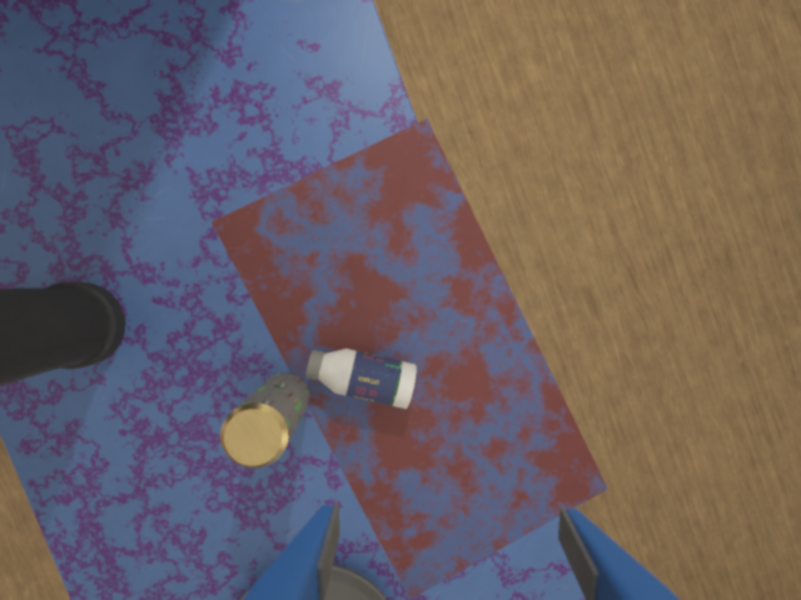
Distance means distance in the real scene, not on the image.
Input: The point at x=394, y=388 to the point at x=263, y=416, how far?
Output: 14 centimeters
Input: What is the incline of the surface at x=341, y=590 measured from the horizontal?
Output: 0°
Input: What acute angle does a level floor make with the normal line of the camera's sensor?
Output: 85°
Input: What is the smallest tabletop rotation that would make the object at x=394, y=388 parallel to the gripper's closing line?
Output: 14°
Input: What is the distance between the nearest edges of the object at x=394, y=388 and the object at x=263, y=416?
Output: 1 centimeter
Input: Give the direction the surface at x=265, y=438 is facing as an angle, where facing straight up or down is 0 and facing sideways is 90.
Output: 0°
